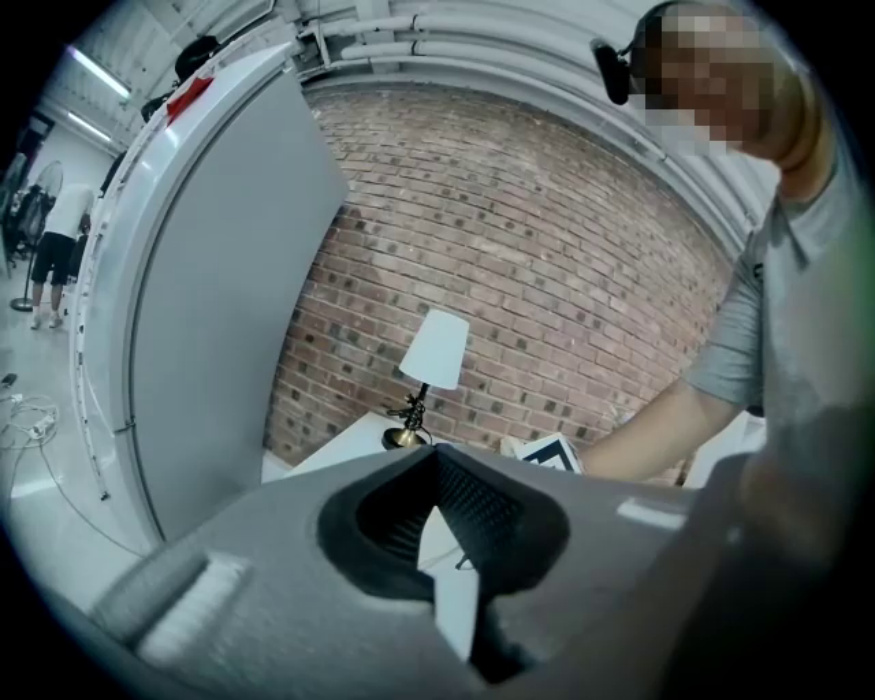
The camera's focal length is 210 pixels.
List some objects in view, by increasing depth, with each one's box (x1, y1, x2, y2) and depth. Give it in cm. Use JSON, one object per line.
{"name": "white box", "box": [514, 433, 582, 474], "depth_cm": 20.4}
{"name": "white table lamp", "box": [383, 310, 469, 450], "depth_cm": 49.3}

